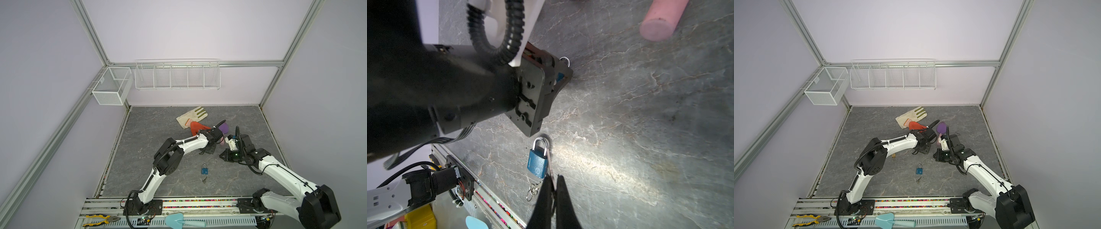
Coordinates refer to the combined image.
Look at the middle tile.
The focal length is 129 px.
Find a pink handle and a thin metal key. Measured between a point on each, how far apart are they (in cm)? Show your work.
Pink handle: at (659, 21), depth ≈ 10.4 cm
Thin metal key: at (550, 162), depth ≈ 21.7 cm
Difference in the image plane ≈ 17.5 cm
Depth difference = 21.7 - 10.4 = 11.3 cm
Total distance = √(difference in the image plane² + depth difference²) = √(17.5² + 11.3²) = 20.8 cm
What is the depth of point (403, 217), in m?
0.567
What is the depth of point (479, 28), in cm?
8.3
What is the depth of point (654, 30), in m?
0.110
